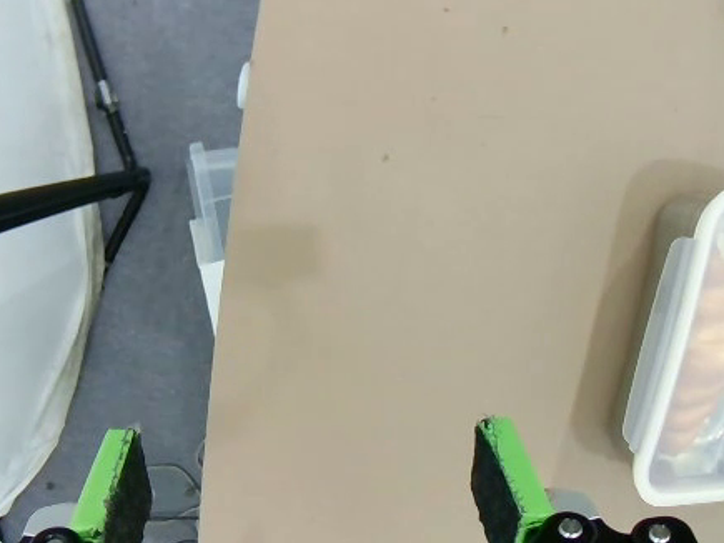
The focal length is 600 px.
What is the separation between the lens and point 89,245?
1.085 m

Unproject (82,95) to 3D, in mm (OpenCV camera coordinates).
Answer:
(-549, -348, 1069)

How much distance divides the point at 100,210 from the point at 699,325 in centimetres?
108.2

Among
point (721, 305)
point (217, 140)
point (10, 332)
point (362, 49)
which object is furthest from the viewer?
point (217, 140)

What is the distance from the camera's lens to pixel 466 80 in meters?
0.302

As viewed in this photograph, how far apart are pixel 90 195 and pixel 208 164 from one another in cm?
32.4

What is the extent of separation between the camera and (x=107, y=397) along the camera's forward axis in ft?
4.024

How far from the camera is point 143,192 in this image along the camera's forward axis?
1122 mm

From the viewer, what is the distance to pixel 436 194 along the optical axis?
315 millimetres

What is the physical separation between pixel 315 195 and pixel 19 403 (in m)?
1.013

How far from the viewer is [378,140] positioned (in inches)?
12.00

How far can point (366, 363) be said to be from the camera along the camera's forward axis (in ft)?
1.091

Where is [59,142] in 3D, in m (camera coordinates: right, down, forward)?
(-0.568, -0.244, 1.020)

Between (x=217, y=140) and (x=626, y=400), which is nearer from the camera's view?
(x=626, y=400)

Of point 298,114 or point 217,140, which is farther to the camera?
point 217,140

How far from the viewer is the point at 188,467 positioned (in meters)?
1.282

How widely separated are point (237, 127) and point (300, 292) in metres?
0.906

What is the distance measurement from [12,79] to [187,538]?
105.0 cm

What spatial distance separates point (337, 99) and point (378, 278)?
9.7 cm

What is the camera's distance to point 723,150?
1.073ft

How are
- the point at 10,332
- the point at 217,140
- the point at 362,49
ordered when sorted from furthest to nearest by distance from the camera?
the point at 217,140 > the point at 10,332 > the point at 362,49

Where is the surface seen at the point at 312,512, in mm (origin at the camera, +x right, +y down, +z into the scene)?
(-30, 149, 353)

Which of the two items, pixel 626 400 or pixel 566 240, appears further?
pixel 626 400
